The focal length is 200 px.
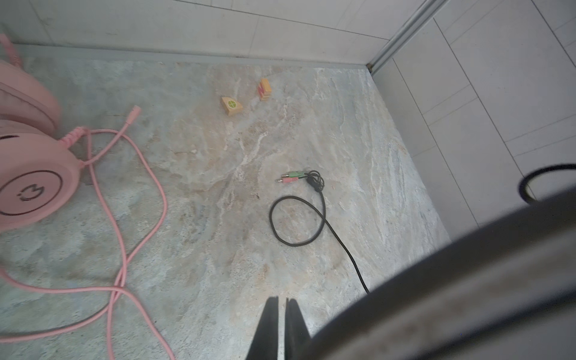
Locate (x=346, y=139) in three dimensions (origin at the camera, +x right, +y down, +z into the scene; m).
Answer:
(0.173, -0.122, 0.508)

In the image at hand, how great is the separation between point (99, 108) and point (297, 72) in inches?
16.05

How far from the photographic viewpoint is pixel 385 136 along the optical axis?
58.6 centimetres

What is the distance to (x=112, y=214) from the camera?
0.268 m

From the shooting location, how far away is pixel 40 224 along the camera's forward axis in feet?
0.773

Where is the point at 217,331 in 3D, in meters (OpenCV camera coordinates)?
(-0.084, 0.181, 0.279)

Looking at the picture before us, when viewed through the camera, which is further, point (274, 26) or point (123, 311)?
point (274, 26)

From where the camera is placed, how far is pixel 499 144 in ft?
1.645

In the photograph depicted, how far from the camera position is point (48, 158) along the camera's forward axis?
0.646ft

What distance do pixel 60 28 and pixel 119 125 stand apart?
159 millimetres

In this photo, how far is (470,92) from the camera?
0.522 meters

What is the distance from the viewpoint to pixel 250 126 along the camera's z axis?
398 millimetres

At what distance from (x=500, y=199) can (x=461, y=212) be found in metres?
0.091

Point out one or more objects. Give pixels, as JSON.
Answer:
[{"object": "blurred headband", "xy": [452, 280]}, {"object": "pink headphones", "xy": [28, 174]}, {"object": "black cable", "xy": [295, 218]}]

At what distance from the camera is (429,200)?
1.921ft

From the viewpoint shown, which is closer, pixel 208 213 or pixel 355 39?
pixel 208 213

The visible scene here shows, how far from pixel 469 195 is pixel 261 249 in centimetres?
62.6

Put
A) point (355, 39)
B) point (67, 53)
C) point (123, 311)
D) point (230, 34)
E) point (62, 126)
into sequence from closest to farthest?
point (123, 311) < point (62, 126) < point (67, 53) < point (230, 34) < point (355, 39)
